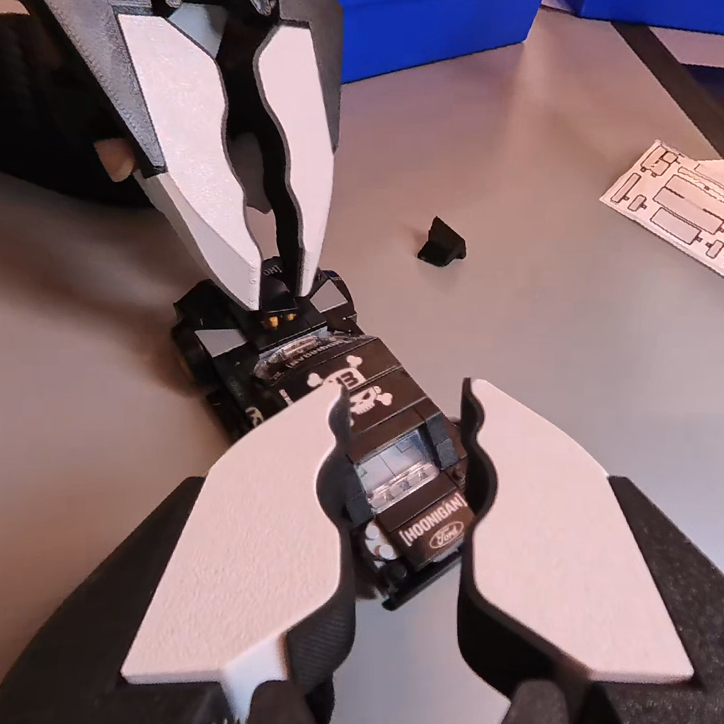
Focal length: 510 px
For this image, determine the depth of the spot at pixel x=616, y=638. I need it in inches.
2.3 in, roughly.
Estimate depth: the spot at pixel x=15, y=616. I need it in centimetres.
The camera is 16.9 cm from the spot at pixel x=15, y=616.
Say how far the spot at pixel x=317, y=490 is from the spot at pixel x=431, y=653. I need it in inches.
~4.7 in
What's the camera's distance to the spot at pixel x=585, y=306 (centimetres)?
Close to 29.0 cm.
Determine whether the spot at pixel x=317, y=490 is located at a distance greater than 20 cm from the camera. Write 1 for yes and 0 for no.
0
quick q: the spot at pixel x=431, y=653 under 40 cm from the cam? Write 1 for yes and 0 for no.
1
